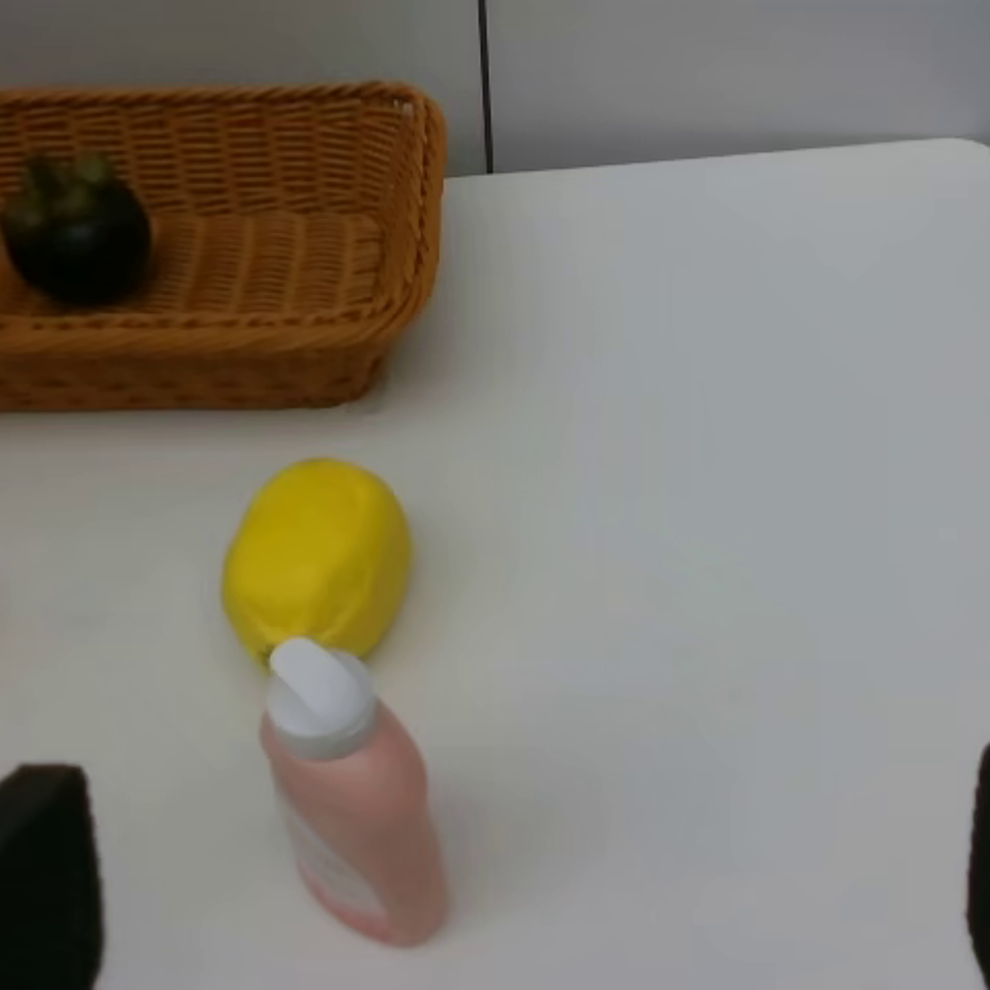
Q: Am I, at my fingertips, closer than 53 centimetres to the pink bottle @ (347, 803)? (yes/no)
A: yes
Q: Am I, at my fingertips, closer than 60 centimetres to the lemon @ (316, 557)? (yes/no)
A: yes
